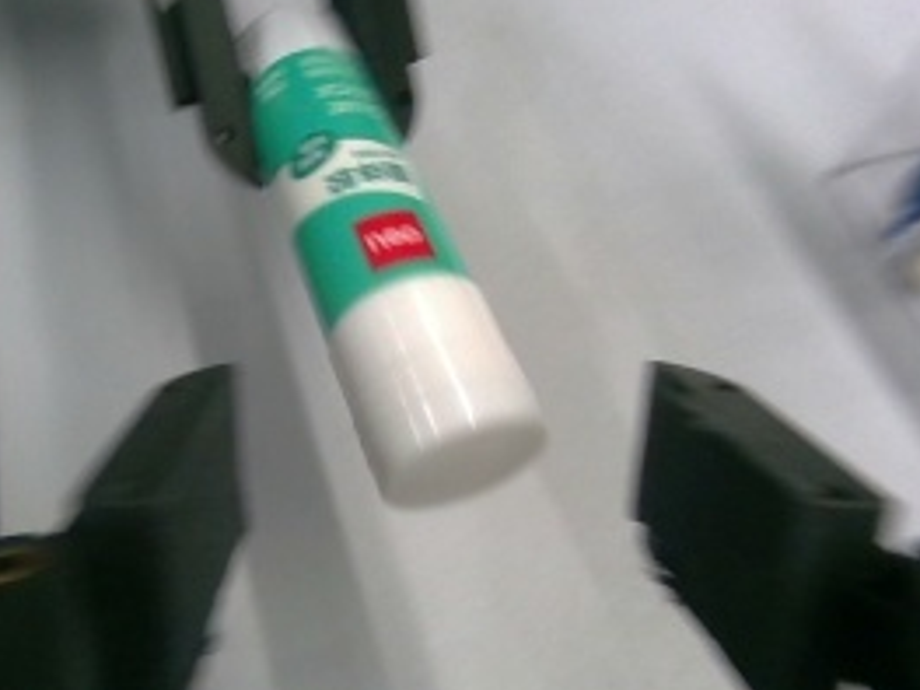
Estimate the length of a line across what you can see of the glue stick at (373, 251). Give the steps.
Actual size ~ 2.4 cm
Edges: (304, 277), (442, 227)
Apparent size = sqrt((442 - 304)**2 + (277 - 227)**2) = 147 px
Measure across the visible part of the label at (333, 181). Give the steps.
Actual size ~ 2.0 cm
Edges: (291, 199), (402, 154)
Apparent size = sqrt((402 - 291)**2 + (199 - 154)**2) = 120 px
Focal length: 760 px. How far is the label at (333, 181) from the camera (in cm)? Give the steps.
Distance from the camera = focal length * actual size / apparent size = 760 * 2.0 / 120 = 12.7 cm
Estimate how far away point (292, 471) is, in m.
0.214
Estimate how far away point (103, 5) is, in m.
0.295
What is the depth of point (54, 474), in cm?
21.5
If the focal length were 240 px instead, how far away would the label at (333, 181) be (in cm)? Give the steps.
Distance from the camera = focal length * actual size / apparent size = 240 * 2.0 / 120 = 4.0 cm
